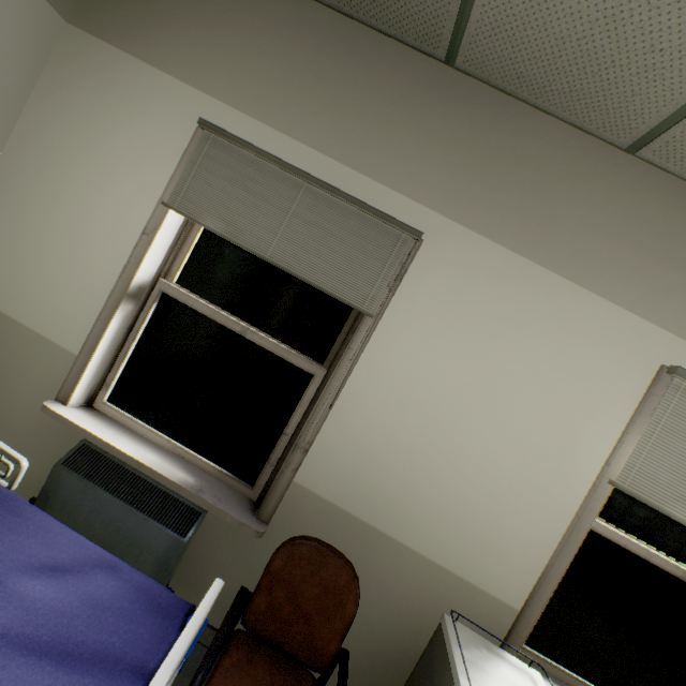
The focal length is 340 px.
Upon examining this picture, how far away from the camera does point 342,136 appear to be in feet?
5.98

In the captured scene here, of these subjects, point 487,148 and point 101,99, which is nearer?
point 487,148

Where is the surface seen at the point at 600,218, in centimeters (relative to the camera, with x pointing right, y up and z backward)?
(131, 63, -174)

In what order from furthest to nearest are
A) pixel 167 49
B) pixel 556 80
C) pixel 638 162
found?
pixel 167 49
pixel 638 162
pixel 556 80

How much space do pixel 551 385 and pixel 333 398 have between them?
112 cm

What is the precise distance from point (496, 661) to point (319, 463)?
3.77 ft

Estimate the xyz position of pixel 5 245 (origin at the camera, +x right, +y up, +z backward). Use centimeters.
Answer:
(-190, 55, -193)

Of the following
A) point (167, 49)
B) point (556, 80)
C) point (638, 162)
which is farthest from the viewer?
point (167, 49)

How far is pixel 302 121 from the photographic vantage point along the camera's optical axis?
1.83 m

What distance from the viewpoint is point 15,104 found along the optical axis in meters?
1.89

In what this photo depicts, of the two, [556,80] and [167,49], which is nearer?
[556,80]

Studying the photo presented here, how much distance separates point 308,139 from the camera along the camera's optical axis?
183 cm

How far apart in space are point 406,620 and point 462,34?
289 cm

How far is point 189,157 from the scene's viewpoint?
1.85 m

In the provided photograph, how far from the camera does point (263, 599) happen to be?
4.88 ft

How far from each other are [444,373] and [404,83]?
1.54 m

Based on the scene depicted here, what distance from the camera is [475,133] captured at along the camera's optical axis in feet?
5.84

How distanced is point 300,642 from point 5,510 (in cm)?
128

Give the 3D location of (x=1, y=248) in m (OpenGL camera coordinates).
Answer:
(-1.93, 0.54, -1.94)

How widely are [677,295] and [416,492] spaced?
1.65 metres

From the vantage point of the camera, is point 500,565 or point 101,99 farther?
point 101,99

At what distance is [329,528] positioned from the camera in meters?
1.82

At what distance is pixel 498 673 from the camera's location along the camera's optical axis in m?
1.45
